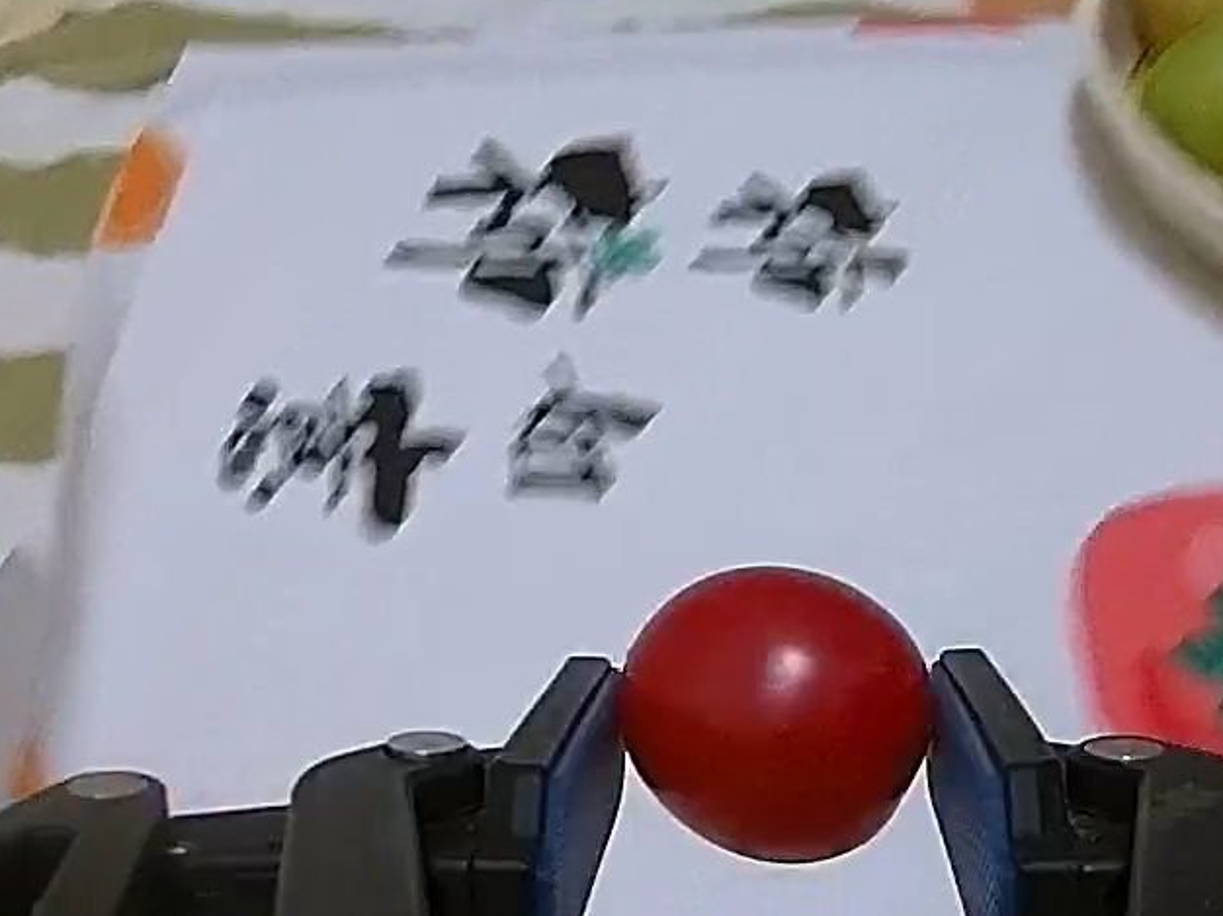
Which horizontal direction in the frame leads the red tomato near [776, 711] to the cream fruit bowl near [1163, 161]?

Right.

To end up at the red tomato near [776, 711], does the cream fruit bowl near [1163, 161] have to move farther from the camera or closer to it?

Closer.

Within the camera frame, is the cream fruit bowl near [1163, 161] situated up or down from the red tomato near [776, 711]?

Up.

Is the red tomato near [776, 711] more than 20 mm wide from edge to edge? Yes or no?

Yes.

